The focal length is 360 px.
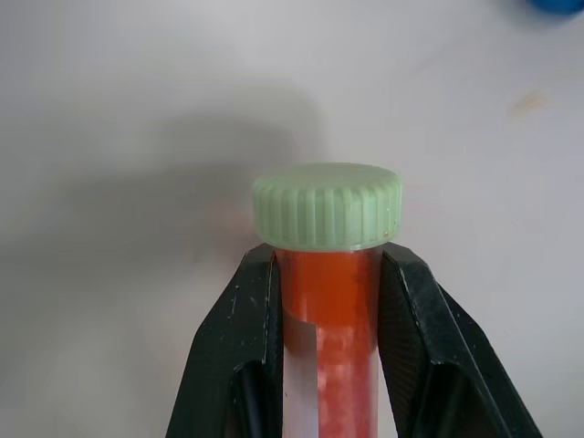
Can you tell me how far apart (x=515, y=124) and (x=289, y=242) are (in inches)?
3.78

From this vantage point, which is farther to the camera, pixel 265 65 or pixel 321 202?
pixel 265 65

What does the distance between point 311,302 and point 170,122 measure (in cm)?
6.6

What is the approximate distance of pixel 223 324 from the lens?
2.58 inches

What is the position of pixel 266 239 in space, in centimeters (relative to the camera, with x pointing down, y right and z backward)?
(0.4, -0.5, -7.6)

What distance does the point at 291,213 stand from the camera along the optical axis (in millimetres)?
71

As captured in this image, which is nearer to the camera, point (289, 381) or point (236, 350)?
point (236, 350)

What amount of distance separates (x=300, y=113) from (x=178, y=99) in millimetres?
36

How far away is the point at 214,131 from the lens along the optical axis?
0.350 ft

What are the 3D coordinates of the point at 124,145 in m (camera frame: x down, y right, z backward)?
(-0.022, -0.048, -0.104)

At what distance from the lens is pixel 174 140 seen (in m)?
0.106

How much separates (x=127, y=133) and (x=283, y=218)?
0.061 metres

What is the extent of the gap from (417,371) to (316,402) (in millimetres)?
32

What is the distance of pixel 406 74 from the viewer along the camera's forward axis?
11.1cm

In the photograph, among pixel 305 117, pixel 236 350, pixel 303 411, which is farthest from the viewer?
pixel 305 117

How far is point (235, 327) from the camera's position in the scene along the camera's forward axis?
65 mm

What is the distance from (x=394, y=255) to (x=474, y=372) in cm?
2.9

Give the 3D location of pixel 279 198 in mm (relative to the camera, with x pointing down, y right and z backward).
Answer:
(-5, -2, -71)

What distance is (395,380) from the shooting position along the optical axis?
0.073 meters

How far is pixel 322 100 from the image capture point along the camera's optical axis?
4.32 inches

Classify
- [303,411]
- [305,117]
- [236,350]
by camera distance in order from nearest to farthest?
[236,350], [303,411], [305,117]

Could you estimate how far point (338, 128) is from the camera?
0.112 meters

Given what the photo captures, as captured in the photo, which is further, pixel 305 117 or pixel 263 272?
pixel 305 117
